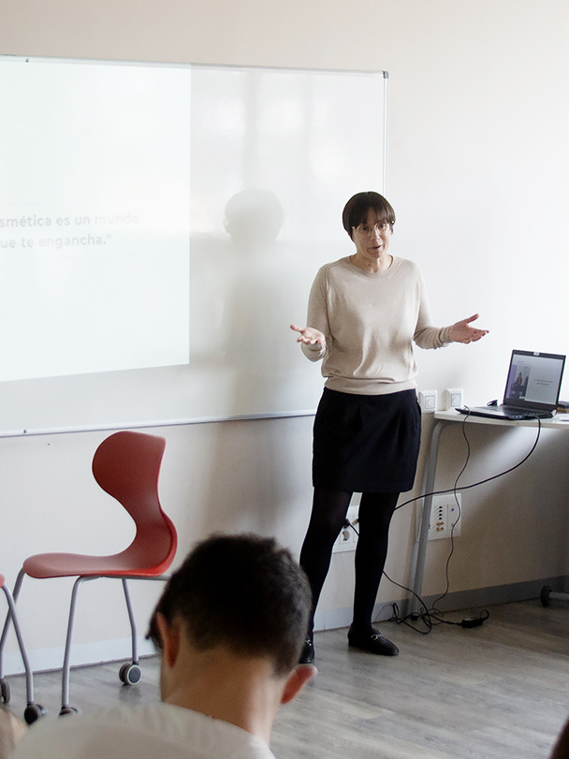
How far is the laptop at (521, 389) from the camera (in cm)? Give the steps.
Edge pixels: (462, 407), (558, 407)
Real size ≈ 36.7 cm
Apparent size = 558 - 462 = 96 px
Focal length ≈ 1100 px
Distance from the camera = focal length · real size / apparent size = 1100 · 36.7 / 96 = 420.5 cm
